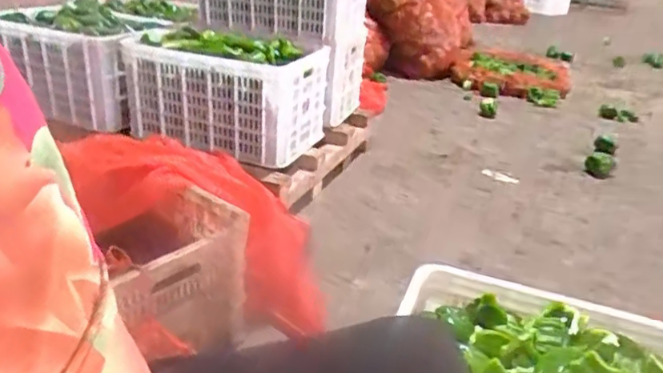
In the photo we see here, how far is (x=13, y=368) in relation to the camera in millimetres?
183

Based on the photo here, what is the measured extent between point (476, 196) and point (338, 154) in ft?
1.532

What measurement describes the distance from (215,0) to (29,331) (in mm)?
1553

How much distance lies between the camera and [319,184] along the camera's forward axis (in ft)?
5.223

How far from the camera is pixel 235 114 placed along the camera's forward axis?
1.435 m

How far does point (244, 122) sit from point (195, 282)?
0.598 metres

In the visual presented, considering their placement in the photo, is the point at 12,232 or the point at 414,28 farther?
the point at 414,28

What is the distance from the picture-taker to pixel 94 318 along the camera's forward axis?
0.209 metres

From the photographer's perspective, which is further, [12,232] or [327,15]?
[327,15]

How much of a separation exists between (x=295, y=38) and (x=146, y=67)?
410 mm

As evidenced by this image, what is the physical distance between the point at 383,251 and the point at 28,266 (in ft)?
4.087

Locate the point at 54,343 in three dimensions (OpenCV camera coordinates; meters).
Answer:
(-0.095, 0.054, 0.192)

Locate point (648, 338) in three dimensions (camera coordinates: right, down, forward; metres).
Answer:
(0.469, 0.224, 0.829)

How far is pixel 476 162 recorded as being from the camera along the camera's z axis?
2.027 meters

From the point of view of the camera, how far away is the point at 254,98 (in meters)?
1.387

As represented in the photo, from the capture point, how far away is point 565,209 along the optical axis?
165.3 centimetres

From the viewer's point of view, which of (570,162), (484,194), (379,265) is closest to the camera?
(379,265)

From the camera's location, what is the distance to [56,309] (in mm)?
195

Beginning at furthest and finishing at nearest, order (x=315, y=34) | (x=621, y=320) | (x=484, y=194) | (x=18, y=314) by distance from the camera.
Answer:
(x=484, y=194) > (x=315, y=34) > (x=621, y=320) > (x=18, y=314)

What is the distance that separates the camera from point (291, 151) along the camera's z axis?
148.4 centimetres

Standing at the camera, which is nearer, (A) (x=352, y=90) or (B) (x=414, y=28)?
(A) (x=352, y=90)

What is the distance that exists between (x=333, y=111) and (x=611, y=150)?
117.4cm

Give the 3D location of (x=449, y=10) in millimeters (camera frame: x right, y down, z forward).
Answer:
(541, -808, 2568)
